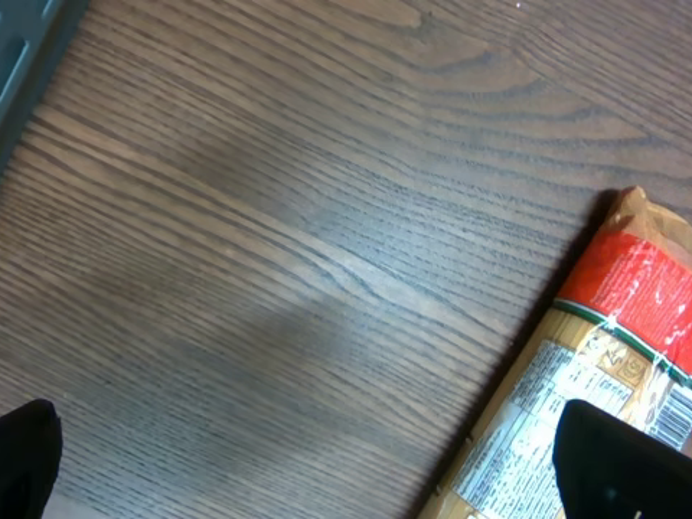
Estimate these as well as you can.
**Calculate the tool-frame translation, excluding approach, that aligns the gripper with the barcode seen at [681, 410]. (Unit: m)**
0.171 to the right, 0.079 down

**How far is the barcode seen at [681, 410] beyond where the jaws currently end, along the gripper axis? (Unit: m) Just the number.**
0.086

